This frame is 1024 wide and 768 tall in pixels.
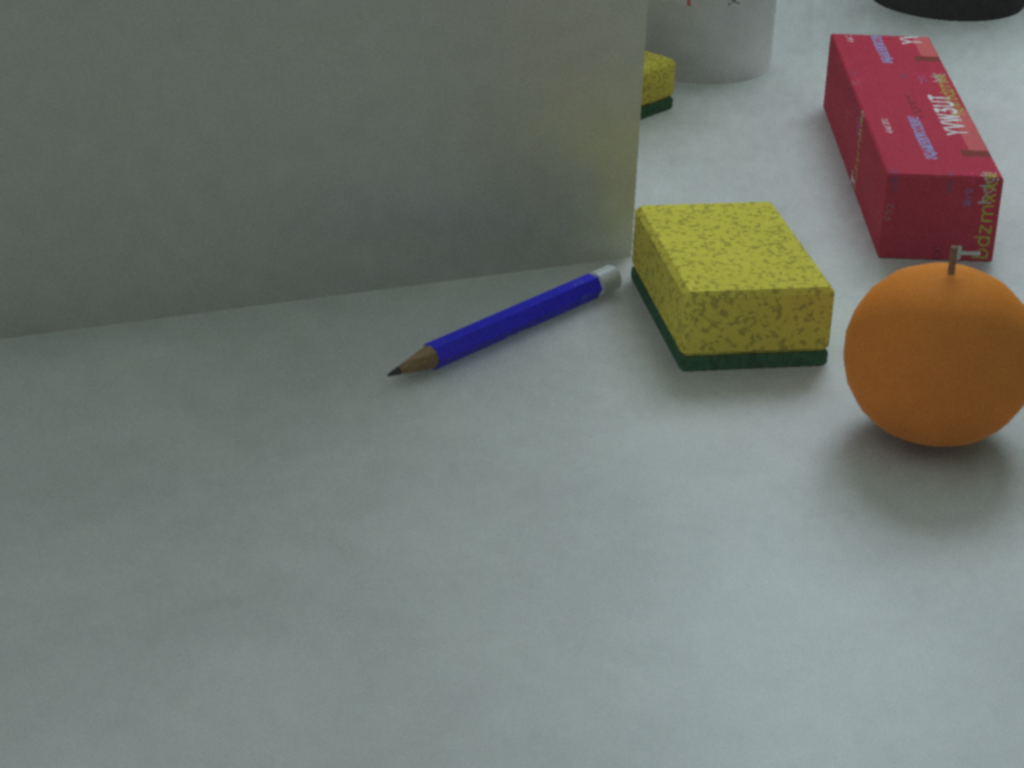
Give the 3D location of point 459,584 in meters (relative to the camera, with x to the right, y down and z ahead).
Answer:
(-0.016, 0.063, 0.720)

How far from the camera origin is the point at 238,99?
2.826ft

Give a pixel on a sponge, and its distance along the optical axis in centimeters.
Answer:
(731, 286), 85.5 centimeters

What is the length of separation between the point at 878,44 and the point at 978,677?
491mm

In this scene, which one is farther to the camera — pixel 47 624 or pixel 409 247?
pixel 409 247

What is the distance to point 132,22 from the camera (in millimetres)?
833

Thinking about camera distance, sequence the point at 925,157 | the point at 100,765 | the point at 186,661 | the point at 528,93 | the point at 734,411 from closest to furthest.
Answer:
the point at 100,765, the point at 186,661, the point at 734,411, the point at 528,93, the point at 925,157

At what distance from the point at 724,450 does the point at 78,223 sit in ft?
0.837

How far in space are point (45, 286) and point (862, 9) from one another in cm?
58.8

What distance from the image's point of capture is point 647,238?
2.969 feet

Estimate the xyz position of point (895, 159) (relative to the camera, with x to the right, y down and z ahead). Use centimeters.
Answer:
(16.1, -9.4, 96.5)

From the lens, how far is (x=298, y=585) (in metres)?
0.716

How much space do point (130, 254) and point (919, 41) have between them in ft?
1.421

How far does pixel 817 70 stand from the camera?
1.187 meters

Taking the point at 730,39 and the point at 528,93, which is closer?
the point at 528,93

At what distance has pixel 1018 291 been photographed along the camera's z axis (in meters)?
0.942

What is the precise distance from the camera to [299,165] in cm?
88.3

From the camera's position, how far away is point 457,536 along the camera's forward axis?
74.7cm

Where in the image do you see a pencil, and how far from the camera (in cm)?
[511,321], 87.8 cm
